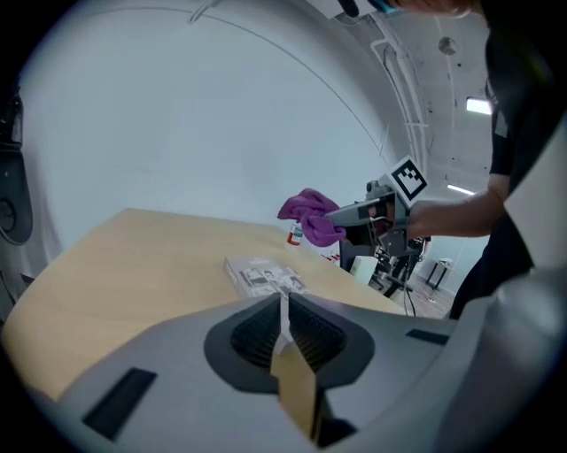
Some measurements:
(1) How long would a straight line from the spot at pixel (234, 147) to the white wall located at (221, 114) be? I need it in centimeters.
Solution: 22.1
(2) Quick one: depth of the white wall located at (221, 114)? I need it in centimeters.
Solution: 60.9
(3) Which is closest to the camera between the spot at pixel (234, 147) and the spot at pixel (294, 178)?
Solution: spot at pixel (234, 147)
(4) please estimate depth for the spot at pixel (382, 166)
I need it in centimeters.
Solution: 164.5
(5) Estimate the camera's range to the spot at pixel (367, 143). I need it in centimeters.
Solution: 130.9
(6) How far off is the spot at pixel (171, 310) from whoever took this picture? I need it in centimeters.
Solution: 17.6
